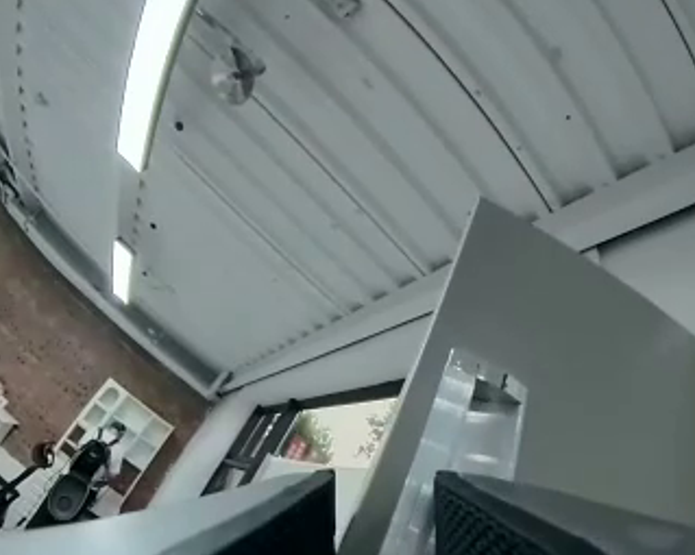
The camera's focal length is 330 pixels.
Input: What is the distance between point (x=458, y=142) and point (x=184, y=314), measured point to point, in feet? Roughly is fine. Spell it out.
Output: twelve feet
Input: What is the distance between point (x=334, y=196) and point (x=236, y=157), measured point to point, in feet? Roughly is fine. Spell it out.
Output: two feet
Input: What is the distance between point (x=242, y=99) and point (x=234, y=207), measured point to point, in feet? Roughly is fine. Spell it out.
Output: four feet
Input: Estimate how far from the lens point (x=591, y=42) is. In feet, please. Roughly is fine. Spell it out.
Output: three feet
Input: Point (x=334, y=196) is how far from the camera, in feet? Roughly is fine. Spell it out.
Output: six feet
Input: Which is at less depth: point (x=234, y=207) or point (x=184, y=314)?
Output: point (x=234, y=207)
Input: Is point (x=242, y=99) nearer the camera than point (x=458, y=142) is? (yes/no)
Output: yes
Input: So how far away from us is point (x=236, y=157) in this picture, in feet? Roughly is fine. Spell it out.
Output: six feet
